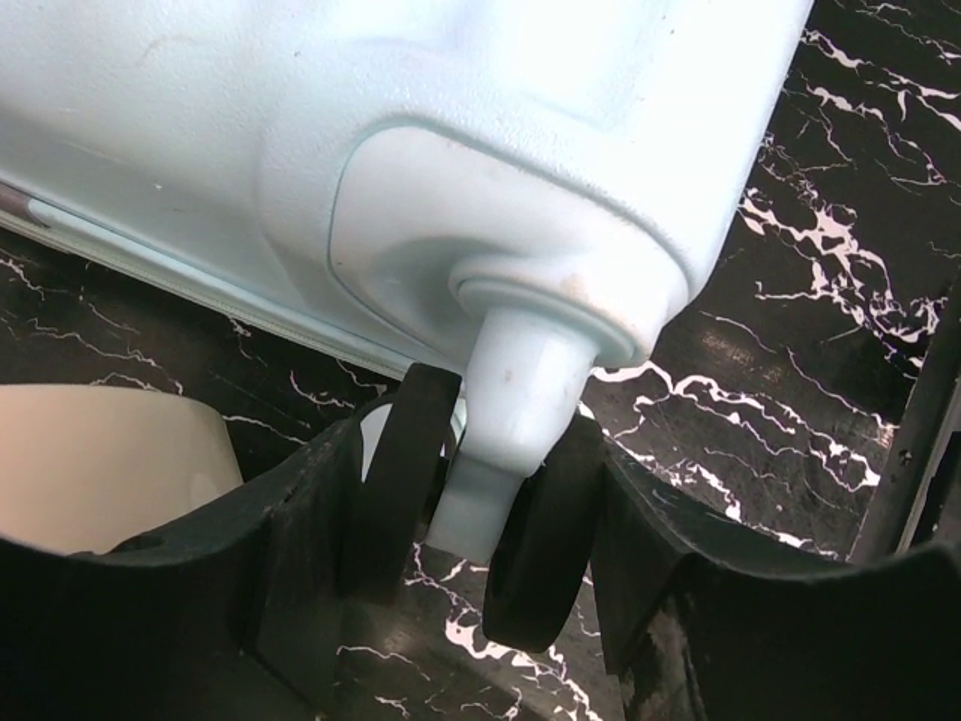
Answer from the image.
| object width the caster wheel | 2 cm |
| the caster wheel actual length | 5 cm |
